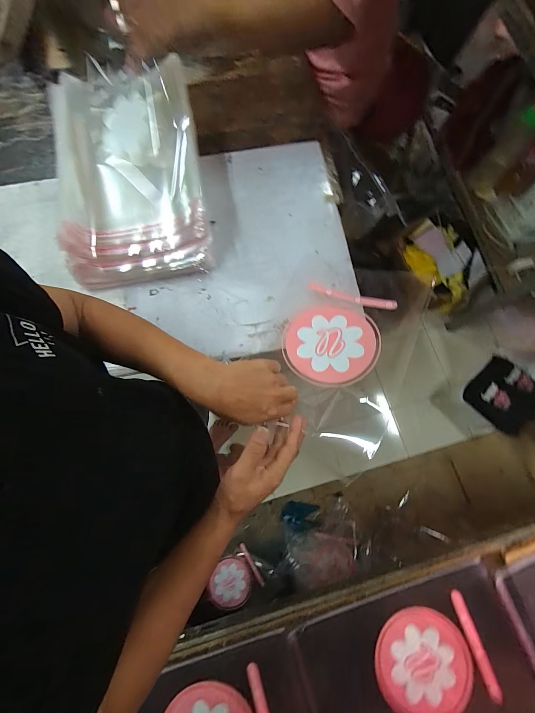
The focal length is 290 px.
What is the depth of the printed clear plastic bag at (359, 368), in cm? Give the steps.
Opposite edges: (371, 269), (317, 437)
True size ≈ 29.9 cm
Apparent size = √((371 − 317)² + (437 − 269)²) = 176 px
Distance from the camera = focal length × true size ÷ apparent size = 290 × 29.9 ÷ 176 = 49.3 cm
